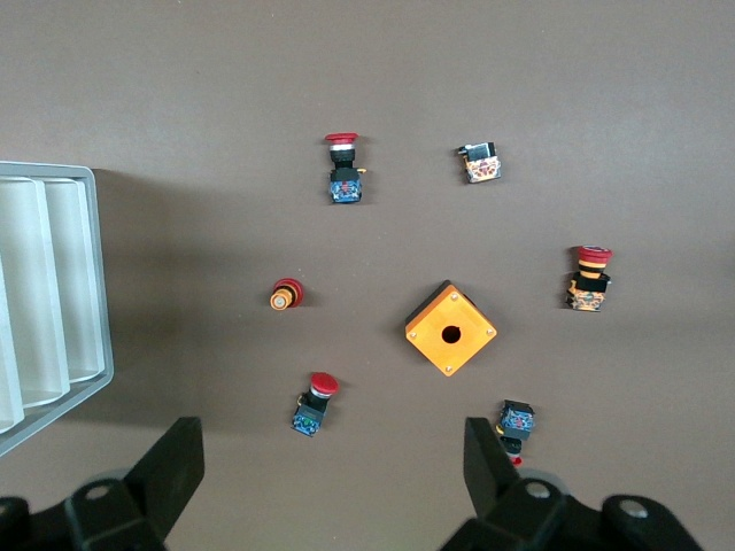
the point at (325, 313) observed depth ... 57.1 centimetres
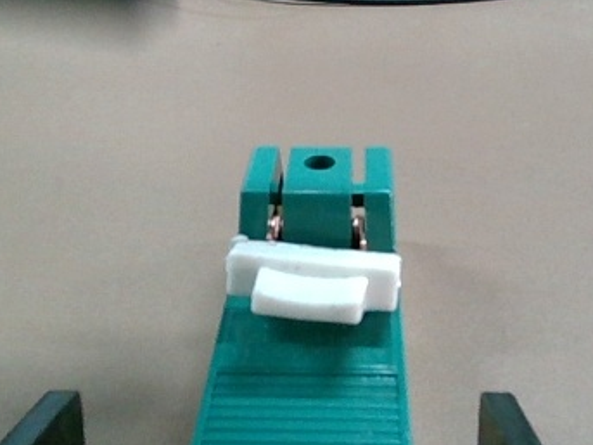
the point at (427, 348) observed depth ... 19.1 centimetres
